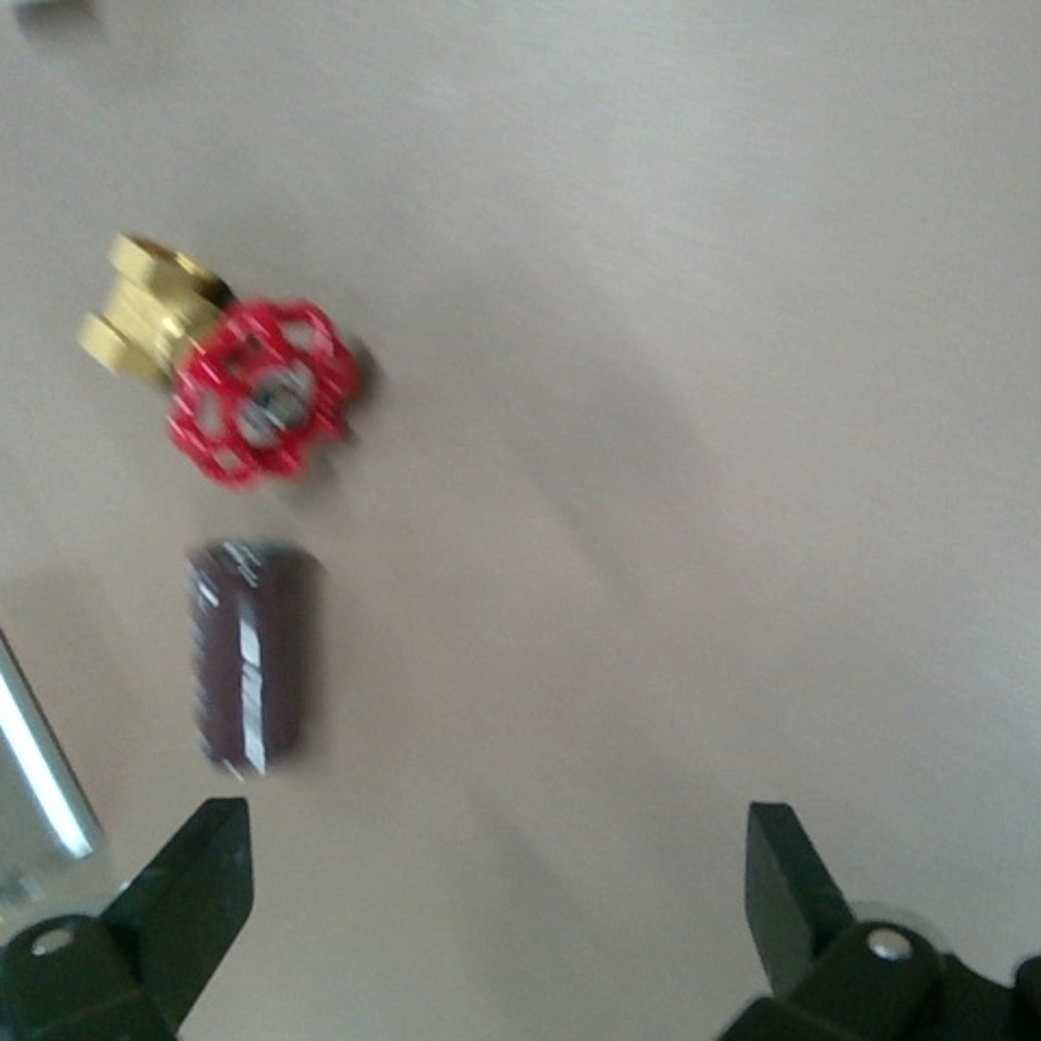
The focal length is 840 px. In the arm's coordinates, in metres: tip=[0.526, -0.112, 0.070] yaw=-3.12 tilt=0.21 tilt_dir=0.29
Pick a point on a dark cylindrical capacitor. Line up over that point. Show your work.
Dark cylindrical capacitor: at (252, 658)
Going straight down, the gripper lands at: (569, 708)
Gap right in the picture ≈ -0.086 m
Gap up in the picture ≈ 0.018 m
Picture right, in the arm's axes = (cos(yaw), sin(yaw)) = (cos(-3.12), sin(-3.12)) = (-1.000, -0.022)
Picture up, in the arm's axes = (-sin(yaw), cos(yaw)) = (0.022, -1.000)
Move = gap right * picture right + gap up * picture up = -0.086 * (-1.000, -0.022) + 0.018 * (0.022, -1.000) = (0.086, -0.016) m
New position = tip + move = (0.526, -0.112) + (0.086, -0.016) = (0.612, -0.128) m
Distance to move = sqrt(0.086^2 + (-0.016)^2) = 0.087 m
Already lined up (within 0.02 m)? 0.087 >= 0.02, so no
